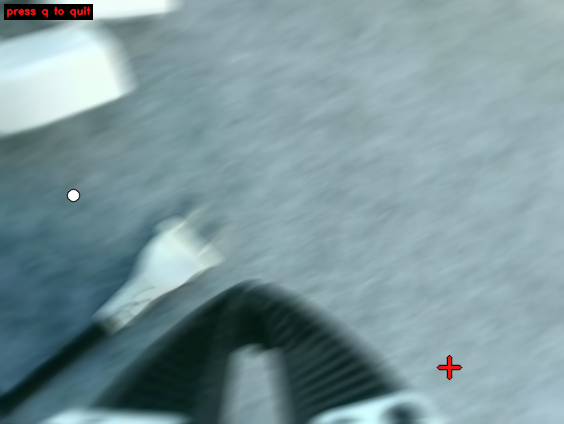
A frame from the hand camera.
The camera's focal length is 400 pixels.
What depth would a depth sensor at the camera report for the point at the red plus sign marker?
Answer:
199 millimeters
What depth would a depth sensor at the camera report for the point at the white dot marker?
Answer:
163 millimeters
